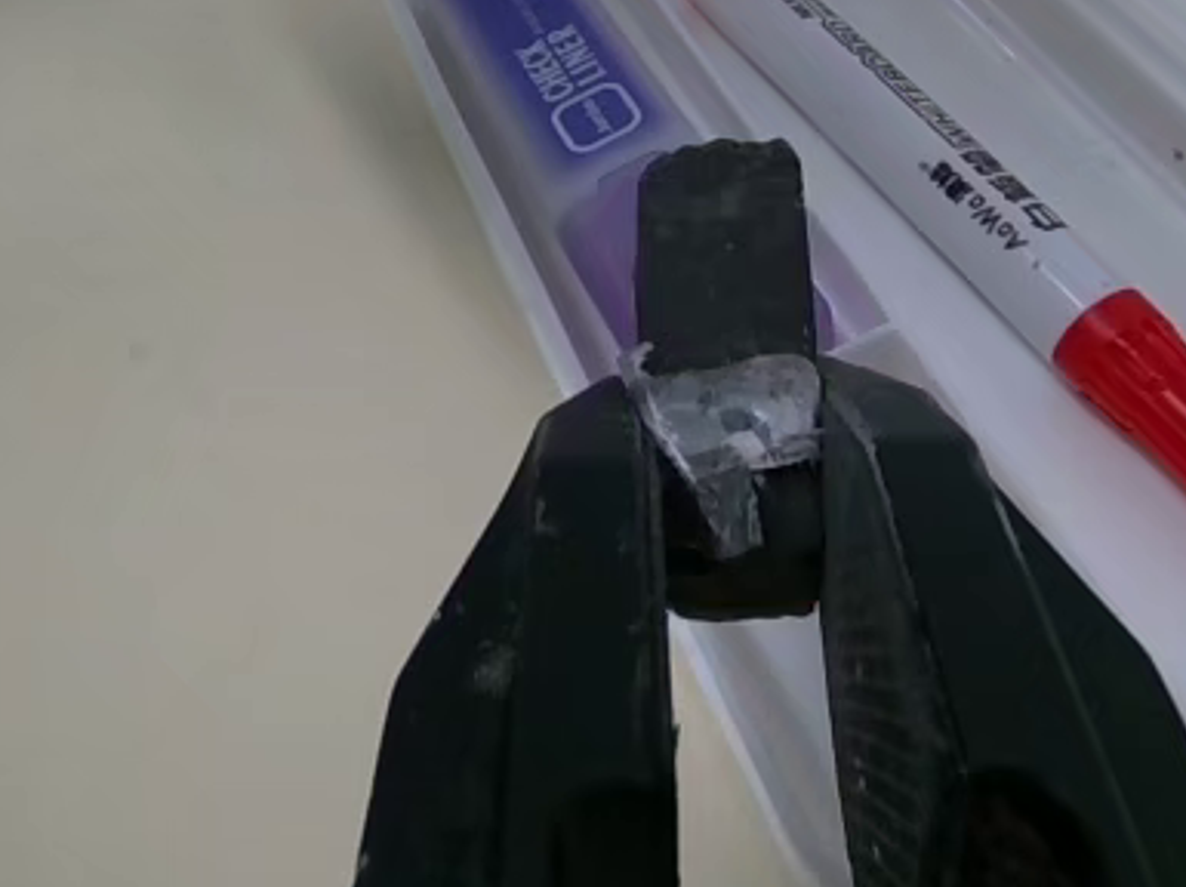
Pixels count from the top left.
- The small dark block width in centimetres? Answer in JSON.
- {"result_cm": 1.4}
